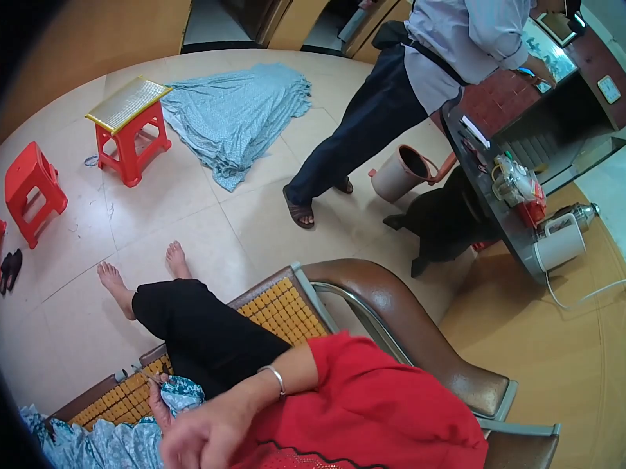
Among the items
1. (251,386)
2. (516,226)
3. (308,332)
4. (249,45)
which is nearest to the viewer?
(251,386)

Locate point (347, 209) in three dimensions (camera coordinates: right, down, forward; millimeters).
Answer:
(191, -139, 1332)

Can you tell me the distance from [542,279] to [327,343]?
3.511 feet

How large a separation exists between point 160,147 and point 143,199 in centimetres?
28.5

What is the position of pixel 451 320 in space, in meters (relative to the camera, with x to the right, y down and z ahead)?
(0.874, 0.559, 1.284)

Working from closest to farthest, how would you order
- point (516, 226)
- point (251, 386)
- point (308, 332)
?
1. point (251, 386)
2. point (308, 332)
3. point (516, 226)

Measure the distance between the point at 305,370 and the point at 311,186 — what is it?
87.8 cm

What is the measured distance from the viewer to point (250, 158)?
116.8 cm

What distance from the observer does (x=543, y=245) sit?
2.294 ft

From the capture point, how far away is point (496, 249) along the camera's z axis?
5.659ft

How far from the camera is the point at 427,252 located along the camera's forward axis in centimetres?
136.2

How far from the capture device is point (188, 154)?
1.06 meters

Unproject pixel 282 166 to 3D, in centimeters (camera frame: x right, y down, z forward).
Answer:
(-17.0, -36.7, 126.9)

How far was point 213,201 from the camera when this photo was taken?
1013 mm

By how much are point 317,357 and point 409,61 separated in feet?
2.35

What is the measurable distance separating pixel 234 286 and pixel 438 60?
3.478 feet

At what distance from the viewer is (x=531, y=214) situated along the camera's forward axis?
704mm

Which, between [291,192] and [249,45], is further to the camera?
[249,45]

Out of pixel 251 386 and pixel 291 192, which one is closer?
pixel 251 386

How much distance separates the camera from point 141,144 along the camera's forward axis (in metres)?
0.97

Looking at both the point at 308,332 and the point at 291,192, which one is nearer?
the point at 308,332

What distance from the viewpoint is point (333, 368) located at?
0.28 meters

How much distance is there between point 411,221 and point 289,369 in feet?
3.99
